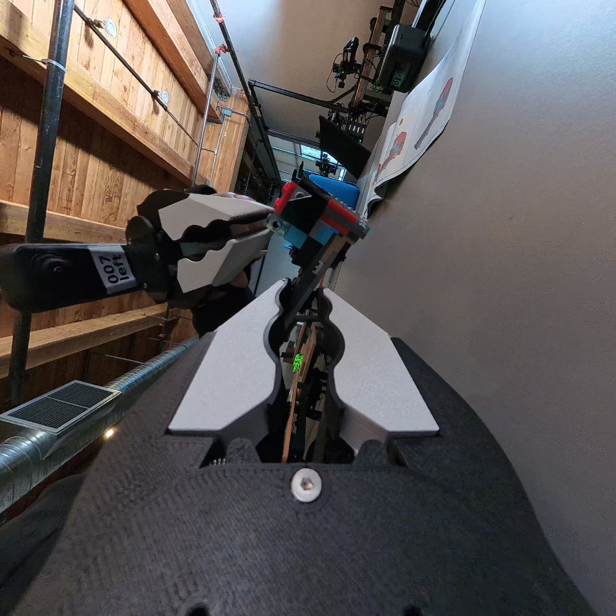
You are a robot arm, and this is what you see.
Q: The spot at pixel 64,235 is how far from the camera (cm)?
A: 236.3
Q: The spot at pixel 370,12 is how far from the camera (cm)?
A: 257.8
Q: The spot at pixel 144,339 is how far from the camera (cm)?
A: 457.0
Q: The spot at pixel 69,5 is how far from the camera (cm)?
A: 169.8
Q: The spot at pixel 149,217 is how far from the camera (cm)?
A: 20.6
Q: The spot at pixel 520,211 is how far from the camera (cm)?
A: 11.4
